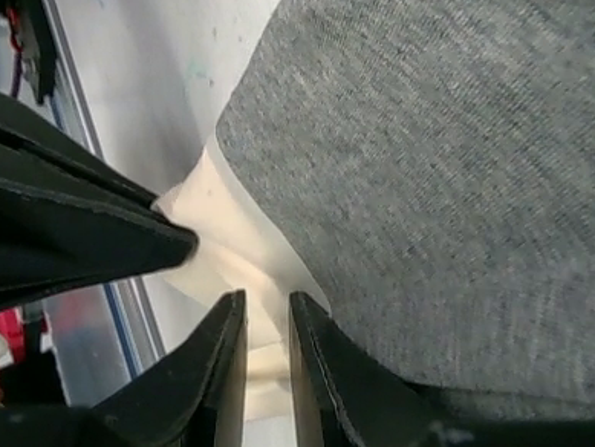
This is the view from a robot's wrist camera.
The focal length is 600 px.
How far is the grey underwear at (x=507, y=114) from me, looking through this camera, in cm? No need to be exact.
9
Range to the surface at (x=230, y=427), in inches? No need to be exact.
4
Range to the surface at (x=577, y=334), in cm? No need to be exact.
9
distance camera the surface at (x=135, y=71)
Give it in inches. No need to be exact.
10
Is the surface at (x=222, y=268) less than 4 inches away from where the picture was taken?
No
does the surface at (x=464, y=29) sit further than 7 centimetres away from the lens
Yes
